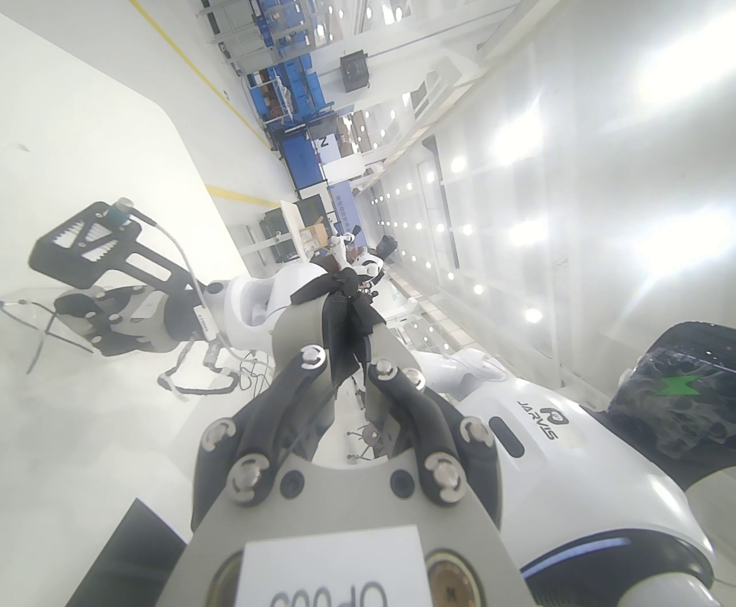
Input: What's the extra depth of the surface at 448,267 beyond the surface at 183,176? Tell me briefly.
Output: 600.7 cm.
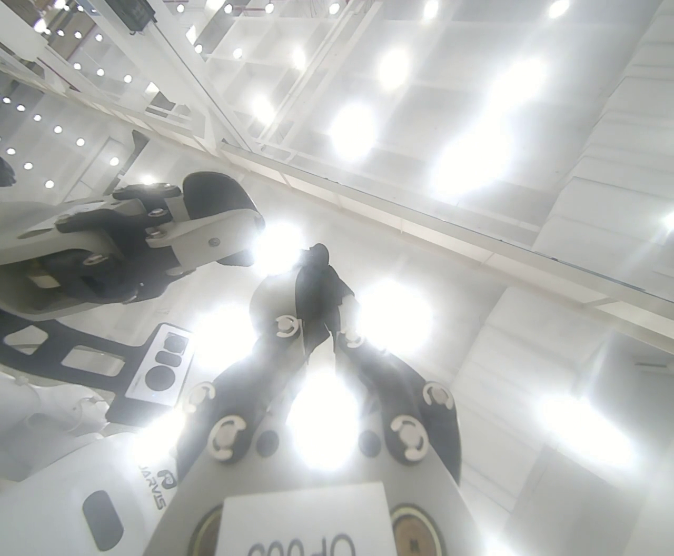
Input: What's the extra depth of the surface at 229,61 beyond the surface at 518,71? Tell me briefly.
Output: 132.6 cm.
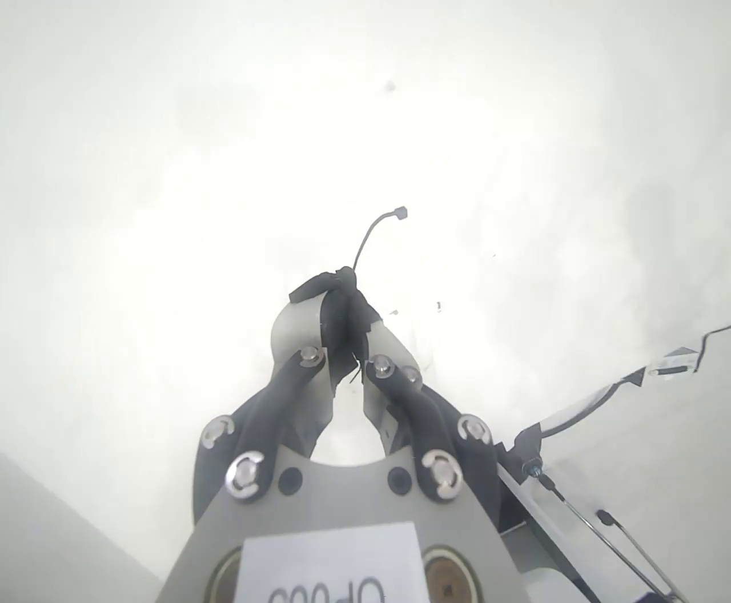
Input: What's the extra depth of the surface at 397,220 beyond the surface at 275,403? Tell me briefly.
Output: 17.6 cm.
